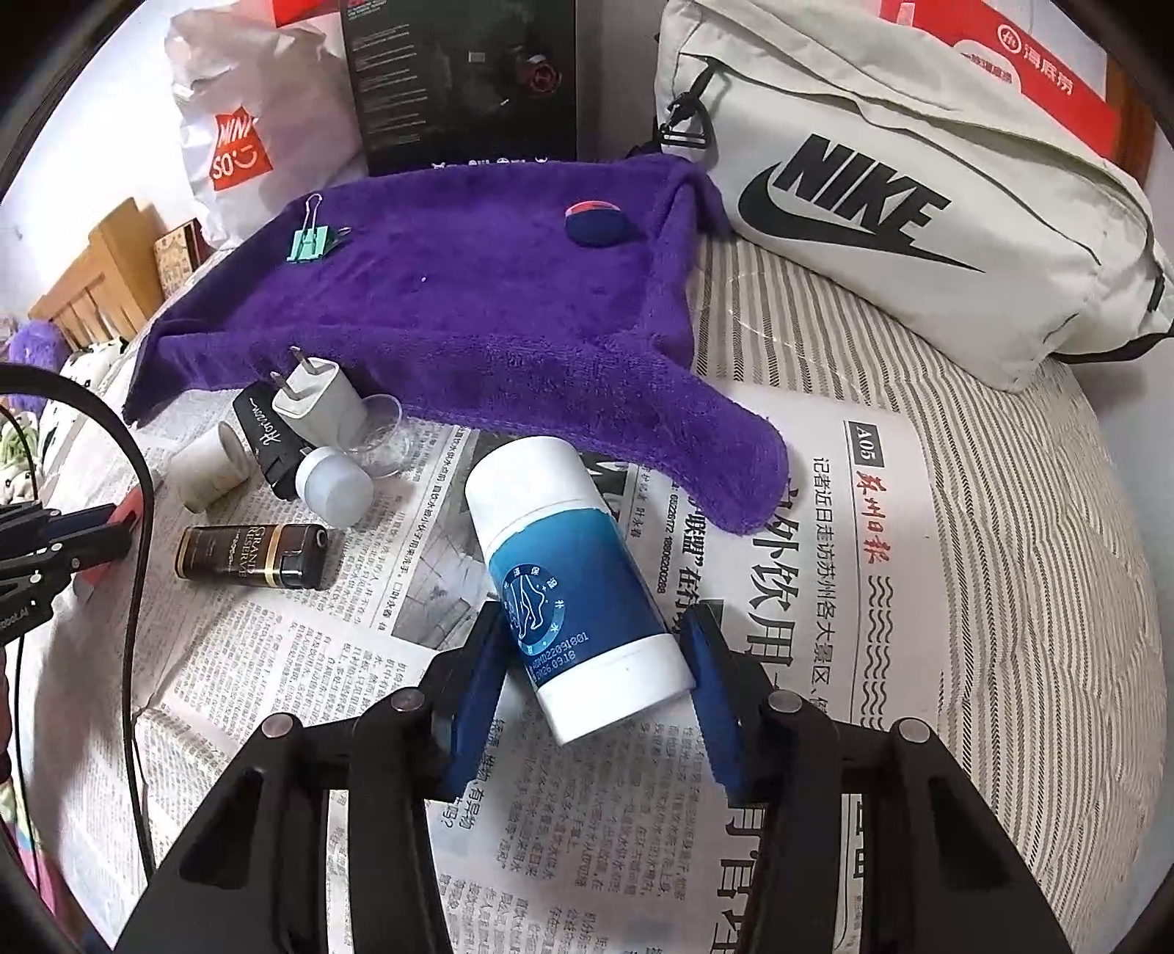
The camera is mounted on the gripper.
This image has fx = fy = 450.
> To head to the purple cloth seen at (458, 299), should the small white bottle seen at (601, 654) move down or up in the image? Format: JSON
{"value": "up"}
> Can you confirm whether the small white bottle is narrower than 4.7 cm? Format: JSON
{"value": true}
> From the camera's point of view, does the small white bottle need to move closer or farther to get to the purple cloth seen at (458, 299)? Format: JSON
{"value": "farther"}
